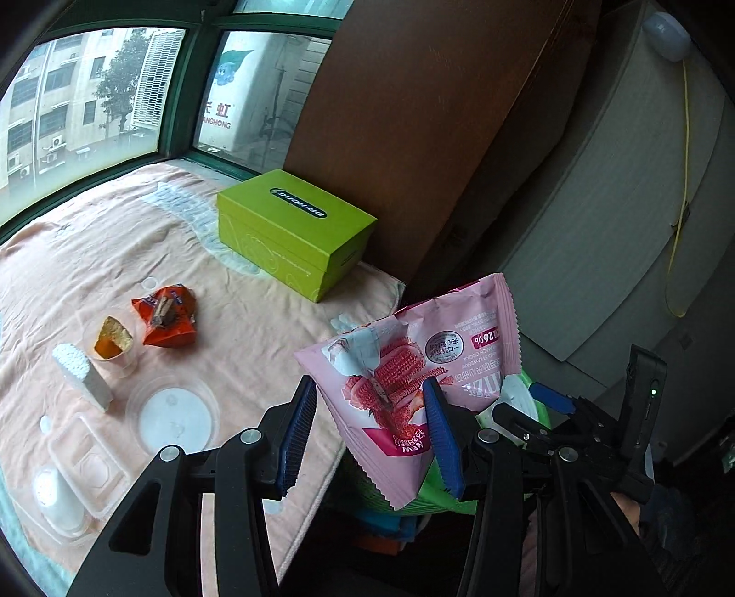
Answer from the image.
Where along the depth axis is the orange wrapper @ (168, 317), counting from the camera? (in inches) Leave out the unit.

9.6

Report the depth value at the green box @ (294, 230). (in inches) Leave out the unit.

13.2

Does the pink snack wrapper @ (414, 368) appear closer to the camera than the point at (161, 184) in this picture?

Yes.

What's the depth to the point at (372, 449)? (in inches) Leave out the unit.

4.1

